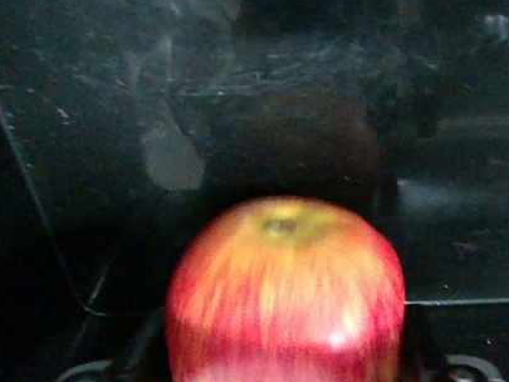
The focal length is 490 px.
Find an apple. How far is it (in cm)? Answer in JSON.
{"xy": [285, 311], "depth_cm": 12.0}
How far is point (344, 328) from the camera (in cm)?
12.1
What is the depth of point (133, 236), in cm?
17.5
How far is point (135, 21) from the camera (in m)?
0.136
